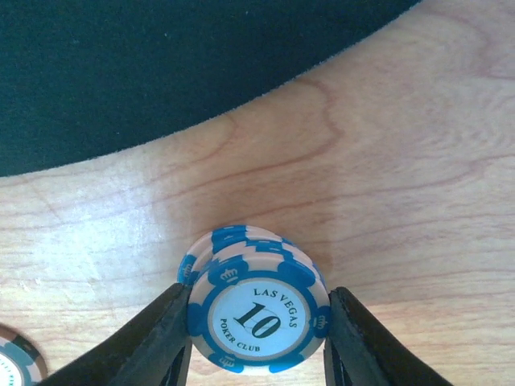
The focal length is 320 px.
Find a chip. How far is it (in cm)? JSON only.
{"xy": [260, 310], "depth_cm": 8.2}
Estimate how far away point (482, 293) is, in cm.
10.6
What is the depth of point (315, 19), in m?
0.075
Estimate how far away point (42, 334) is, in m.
0.107
